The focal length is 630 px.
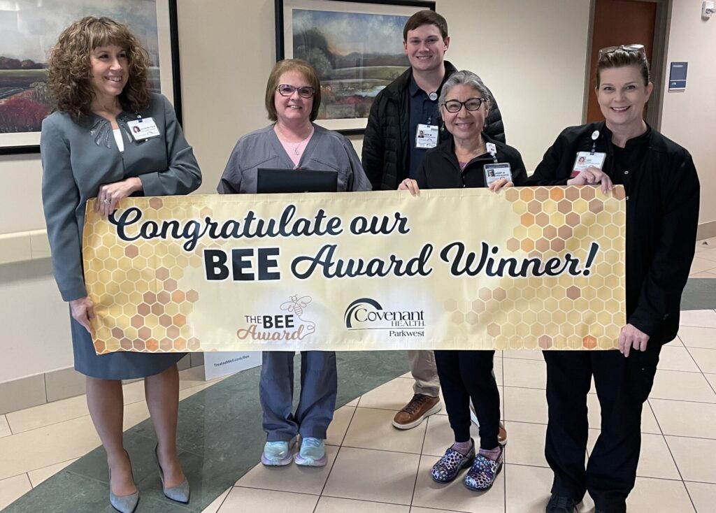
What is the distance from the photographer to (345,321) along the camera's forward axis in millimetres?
2045

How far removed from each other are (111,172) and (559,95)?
398cm

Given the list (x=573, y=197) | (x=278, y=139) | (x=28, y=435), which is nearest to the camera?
(x=573, y=197)

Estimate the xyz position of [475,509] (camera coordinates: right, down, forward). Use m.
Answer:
(0.42, 0.91, 2.27)

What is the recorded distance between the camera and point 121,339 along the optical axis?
2.06 m

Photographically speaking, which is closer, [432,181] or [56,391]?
[432,181]

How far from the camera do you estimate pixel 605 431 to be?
6.73 feet

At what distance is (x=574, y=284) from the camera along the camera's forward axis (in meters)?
1.94

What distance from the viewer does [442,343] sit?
2.03 m

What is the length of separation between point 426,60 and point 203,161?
1393 mm

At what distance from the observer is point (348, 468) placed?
101 inches

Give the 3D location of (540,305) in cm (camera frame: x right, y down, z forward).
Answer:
(57, 15, 197)

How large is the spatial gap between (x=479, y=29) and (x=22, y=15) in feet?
9.57

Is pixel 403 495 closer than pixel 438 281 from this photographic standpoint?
No

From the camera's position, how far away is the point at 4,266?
2906 mm

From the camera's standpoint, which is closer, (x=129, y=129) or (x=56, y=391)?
(x=129, y=129)

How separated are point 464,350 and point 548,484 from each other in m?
0.72

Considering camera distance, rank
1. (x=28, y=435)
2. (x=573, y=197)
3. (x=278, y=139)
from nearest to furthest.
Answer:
(x=573, y=197) < (x=278, y=139) < (x=28, y=435)

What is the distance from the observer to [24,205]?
9.55 feet

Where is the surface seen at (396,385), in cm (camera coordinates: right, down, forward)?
(20, 67, 331)

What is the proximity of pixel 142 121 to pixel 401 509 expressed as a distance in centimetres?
161

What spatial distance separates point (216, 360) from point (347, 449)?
1041mm

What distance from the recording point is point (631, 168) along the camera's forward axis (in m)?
1.83
